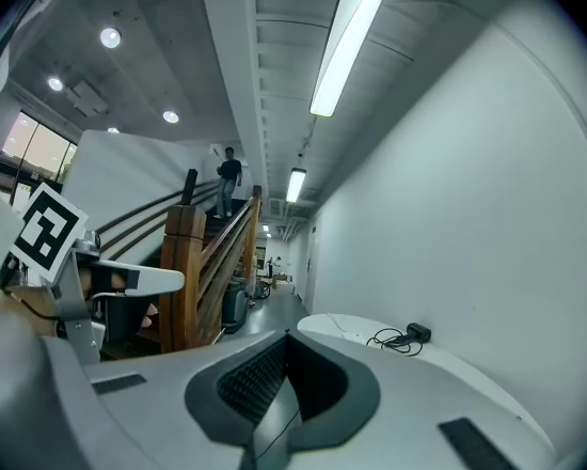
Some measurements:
hey which is further back, the surface at column 424, row 224 or the surface at column 269, row 163
the surface at column 269, row 163
If I'm looking through this camera, how far away is the surface at column 401, row 182?
About 991 millimeters from the camera.
I wonder if the surface at column 342, row 241 is further away from the camera than the surface at column 187, row 325.
yep
I'd like the distance from the camera to the surface at column 395, row 235.
I'd estimate 1014 millimeters.
The surface at column 186, row 179 — depth?
2795 millimeters.
